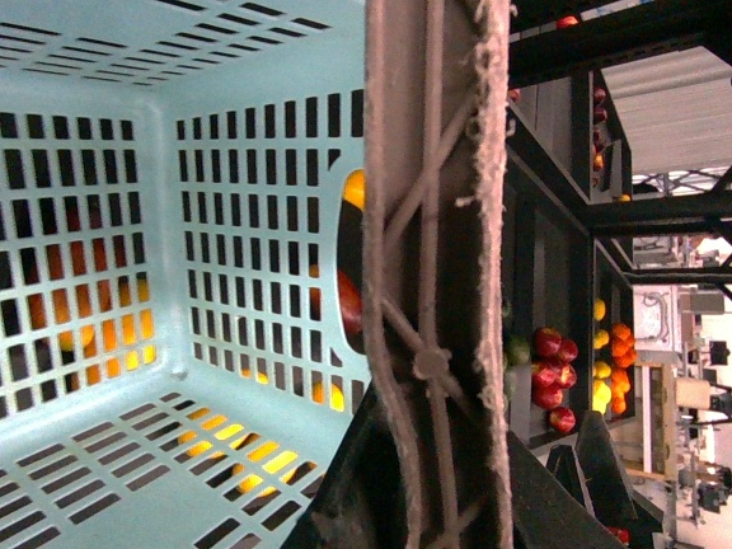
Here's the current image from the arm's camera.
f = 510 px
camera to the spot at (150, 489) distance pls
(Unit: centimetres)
The spot at (150, 489) sits about 26.9 cm away.
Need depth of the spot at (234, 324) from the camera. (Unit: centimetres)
It's 33.9 cm away.
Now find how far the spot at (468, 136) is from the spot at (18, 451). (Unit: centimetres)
~32.5 cm
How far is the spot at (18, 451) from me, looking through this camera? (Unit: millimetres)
Estimated at 285 mm.
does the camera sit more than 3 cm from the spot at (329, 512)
yes
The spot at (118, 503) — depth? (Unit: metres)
Roughly 0.259 m.
